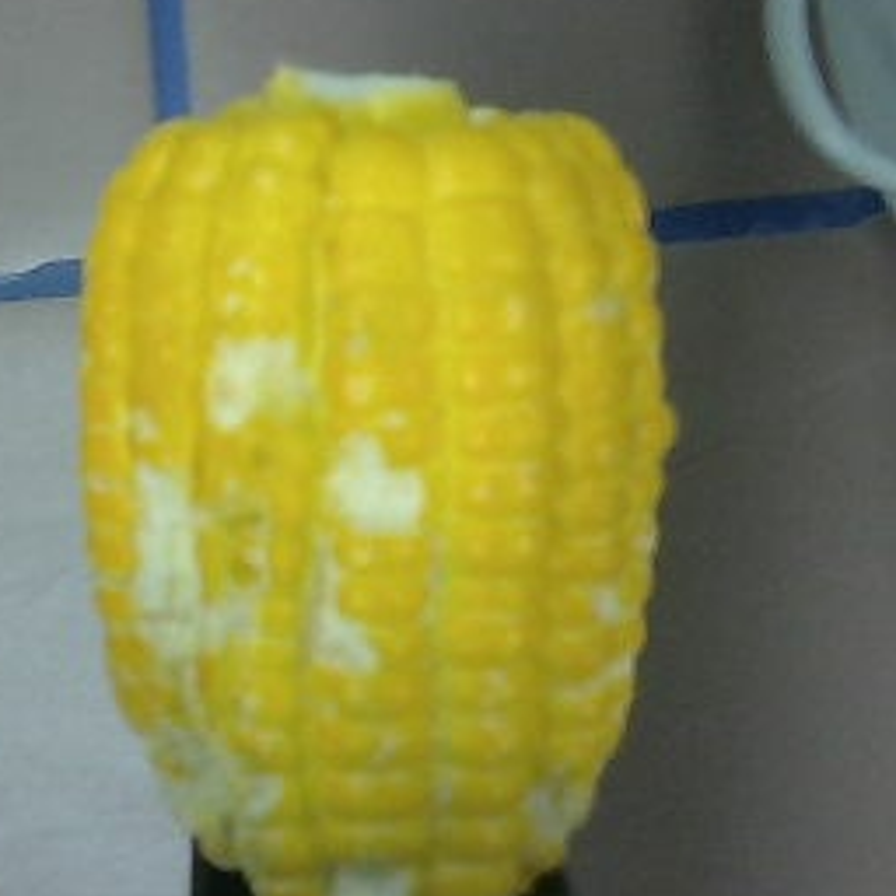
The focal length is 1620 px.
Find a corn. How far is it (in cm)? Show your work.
Pixel: (379, 418)
Endpoints: (98, 600), (640, 621)
Apparent size = sqrt((640 - 98)^2 + (621 - 600)^2) = 542 px
True size: about 4.1 cm
Distance from the camera = focal length * true size / apparent size = 1620 * 4.1 / 542 = 12.3 cm
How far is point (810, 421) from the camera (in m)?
0.411
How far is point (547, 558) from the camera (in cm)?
11.8
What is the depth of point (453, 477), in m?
0.116
